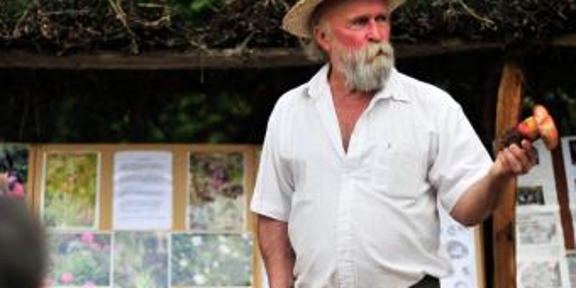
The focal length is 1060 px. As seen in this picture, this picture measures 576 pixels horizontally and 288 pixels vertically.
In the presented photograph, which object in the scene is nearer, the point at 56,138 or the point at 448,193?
the point at 448,193

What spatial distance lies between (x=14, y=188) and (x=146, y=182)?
0.75 metres

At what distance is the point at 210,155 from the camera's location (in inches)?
236

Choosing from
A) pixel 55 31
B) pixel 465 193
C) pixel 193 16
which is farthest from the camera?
pixel 193 16

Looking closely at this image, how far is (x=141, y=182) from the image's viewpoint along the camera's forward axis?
19.5 feet

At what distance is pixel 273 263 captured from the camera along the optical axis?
14.0 feet

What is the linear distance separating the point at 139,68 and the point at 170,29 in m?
0.30

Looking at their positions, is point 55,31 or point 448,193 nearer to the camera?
point 448,193

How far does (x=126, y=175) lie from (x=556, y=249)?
240 centimetres

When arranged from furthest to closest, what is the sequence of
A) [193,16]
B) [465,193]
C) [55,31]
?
[193,16], [55,31], [465,193]

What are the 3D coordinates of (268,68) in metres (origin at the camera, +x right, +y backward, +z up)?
(-0.11, -5.82, 0.41)

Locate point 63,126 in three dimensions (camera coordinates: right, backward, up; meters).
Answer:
(-1.36, -6.41, 0.11)

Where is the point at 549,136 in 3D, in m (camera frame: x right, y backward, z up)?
(0.87, -3.54, 0.02)

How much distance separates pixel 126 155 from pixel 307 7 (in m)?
1.89

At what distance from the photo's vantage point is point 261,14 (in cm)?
541

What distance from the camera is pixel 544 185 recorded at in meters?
5.83

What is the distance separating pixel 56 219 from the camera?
590cm

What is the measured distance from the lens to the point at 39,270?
56.7 inches

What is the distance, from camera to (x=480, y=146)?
4.03 meters

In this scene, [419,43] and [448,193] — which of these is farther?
[419,43]

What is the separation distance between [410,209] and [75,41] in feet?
7.16

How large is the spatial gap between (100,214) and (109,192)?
13cm

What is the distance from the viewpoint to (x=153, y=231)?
19.3 feet
